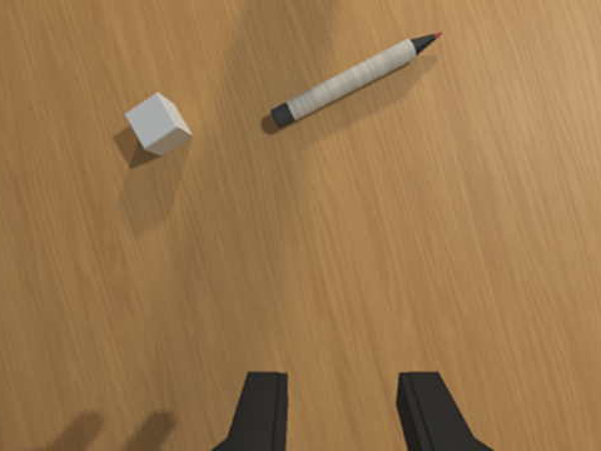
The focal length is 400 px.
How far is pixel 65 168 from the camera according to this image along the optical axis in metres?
0.320

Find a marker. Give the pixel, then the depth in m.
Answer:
(351, 79), 0.282 m

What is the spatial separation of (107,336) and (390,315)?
0.720 ft

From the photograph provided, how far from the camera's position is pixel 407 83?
292mm

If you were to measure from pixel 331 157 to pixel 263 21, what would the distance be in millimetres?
115

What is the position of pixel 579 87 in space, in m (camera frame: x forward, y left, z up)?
(0.280, -0.196, 0.097)

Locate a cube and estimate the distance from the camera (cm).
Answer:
(158, 124), 28.2 cm

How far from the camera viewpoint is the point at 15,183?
0.324 metres

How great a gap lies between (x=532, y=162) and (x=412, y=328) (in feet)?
0.480

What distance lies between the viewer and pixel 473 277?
0.288m

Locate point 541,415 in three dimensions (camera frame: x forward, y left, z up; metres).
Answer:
(0.283, -0.171, -0.135)

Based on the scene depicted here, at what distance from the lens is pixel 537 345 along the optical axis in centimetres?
28.3

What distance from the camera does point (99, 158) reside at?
31.7 cm

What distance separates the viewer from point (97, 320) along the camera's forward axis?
0.317 metres

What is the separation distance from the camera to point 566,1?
281mm

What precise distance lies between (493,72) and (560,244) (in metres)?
0.131
